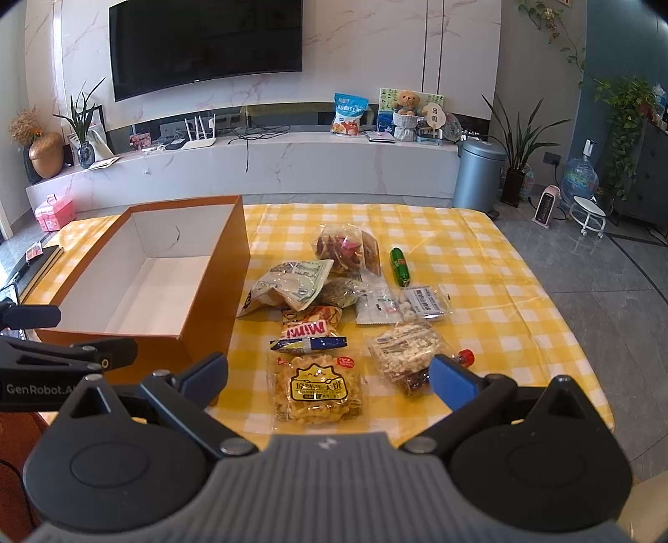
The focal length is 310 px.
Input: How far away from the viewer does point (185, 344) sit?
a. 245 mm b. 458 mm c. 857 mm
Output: a.
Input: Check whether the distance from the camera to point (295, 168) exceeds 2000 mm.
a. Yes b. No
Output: b.
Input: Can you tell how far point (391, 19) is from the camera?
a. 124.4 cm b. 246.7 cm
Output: a.
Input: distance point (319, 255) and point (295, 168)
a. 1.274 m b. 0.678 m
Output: a.
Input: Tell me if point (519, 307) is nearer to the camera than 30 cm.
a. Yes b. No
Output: b.
